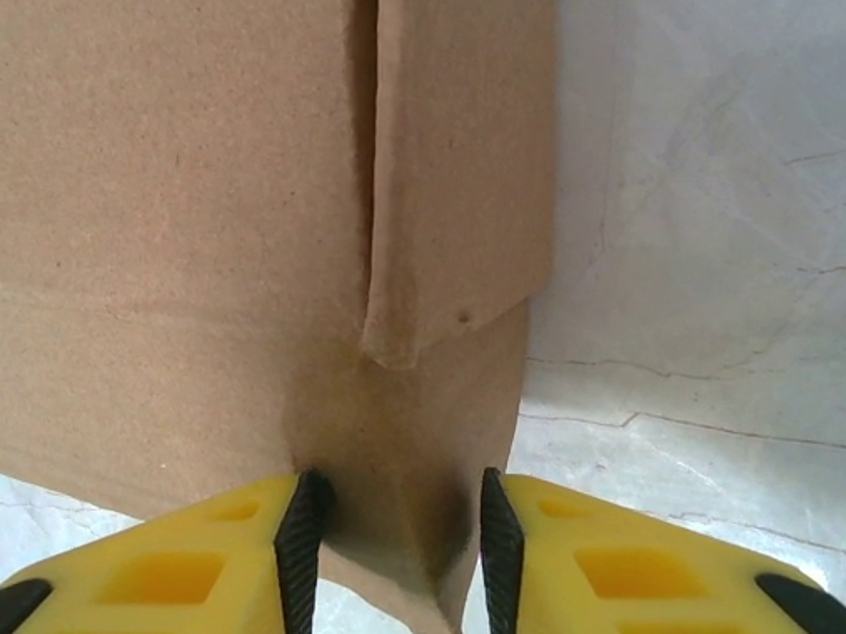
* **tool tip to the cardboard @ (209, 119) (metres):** 0.06
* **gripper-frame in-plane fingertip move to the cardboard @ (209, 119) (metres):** 0.02 to the left; 0.05 up
